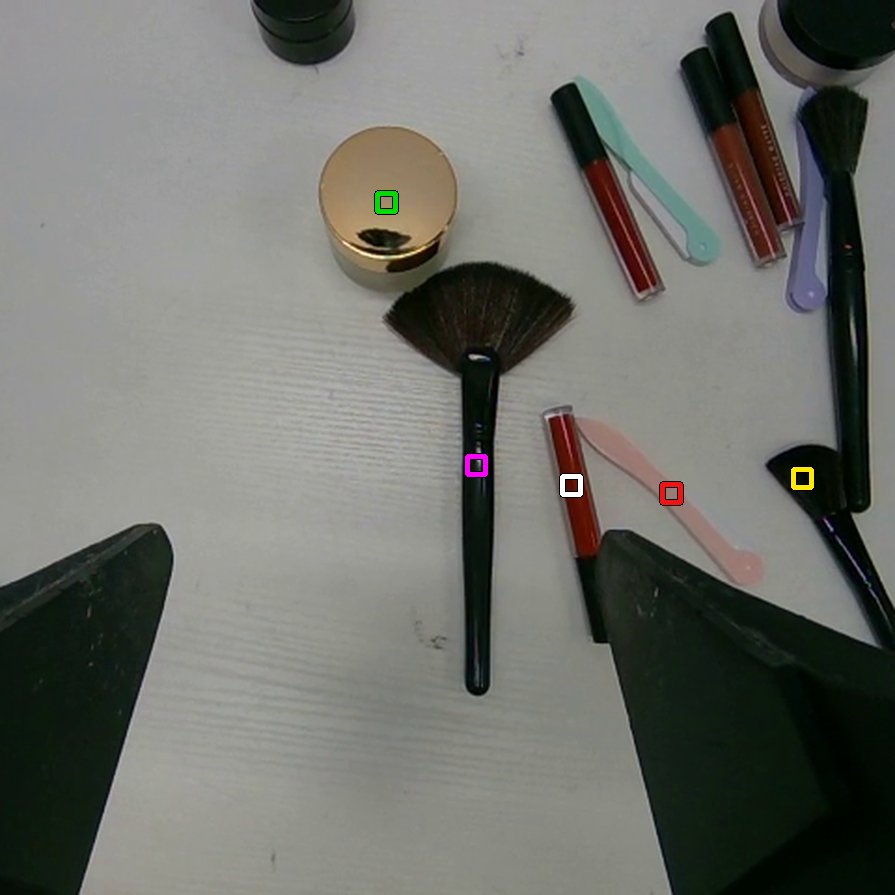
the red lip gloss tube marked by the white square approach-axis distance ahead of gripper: 0.109 metres
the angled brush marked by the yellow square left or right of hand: Right
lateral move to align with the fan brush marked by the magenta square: 0.033 metres right
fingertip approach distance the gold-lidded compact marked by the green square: 0.177 metres
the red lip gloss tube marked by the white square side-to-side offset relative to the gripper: 0.074 metres right
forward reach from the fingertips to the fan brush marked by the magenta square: 0.116 metres
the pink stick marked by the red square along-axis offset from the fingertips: 0.112 metres
